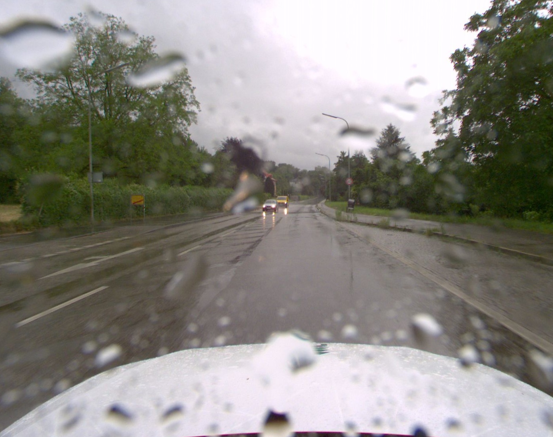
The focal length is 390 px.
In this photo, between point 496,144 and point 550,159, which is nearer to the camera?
point 550,159

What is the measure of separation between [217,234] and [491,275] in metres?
10.8

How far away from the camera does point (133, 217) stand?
87.2ft

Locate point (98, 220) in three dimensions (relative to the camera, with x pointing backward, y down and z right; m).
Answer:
(-23.36, 0.04, -10.49)

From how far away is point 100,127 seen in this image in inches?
1516

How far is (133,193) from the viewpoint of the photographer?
2624 centimetres

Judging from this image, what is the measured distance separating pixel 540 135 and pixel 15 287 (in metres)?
17.5

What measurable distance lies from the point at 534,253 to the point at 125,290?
9.09 metres

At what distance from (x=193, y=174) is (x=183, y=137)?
31.2 feet

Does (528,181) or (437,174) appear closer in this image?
(528,181)

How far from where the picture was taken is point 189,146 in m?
50.0

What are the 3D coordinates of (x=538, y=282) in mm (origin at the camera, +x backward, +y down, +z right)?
(-6465, 1062, 4433)

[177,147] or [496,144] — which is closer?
[496,144]

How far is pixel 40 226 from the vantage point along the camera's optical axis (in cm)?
1867

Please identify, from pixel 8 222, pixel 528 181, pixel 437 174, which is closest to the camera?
pixel 8 222

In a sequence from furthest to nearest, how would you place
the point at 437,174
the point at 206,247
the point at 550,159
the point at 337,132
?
the point at 337,132 > the point at 437,174 > the point at 550,159 > the point at 206,247

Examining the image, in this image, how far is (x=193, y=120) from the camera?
45.8 meters

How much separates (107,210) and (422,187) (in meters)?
22.2

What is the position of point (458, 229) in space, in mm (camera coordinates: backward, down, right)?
(-15490, 415, 7396)

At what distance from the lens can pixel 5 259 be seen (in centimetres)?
985

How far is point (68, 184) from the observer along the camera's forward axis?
2111 cm

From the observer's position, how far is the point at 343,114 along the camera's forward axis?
3394cm

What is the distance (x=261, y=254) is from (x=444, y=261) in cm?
446
